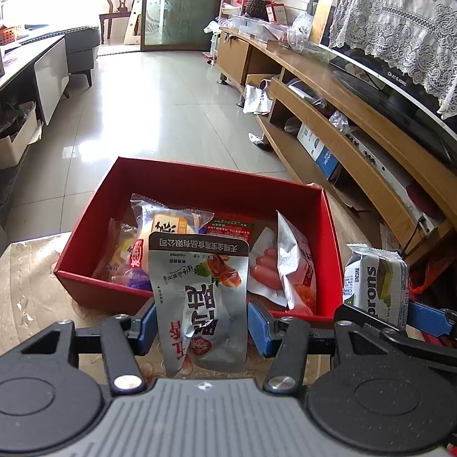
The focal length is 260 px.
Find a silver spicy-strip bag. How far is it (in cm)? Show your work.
Location: (197, 273)
Edges: (196, 364), (199, 234)
Apparent size = sqrt((199 - 196)^2 + (364 - 234)^2) = 130 px
Physical size ≈ 7.5 cm
Depth = focal length * physical size / apparent size = 260 * 7.5 / 130 = 15.0 cm
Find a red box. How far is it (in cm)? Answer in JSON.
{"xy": [179, 184], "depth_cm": 33.8}
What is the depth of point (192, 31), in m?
1.909
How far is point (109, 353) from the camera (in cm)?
7.5
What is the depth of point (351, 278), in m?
0.145
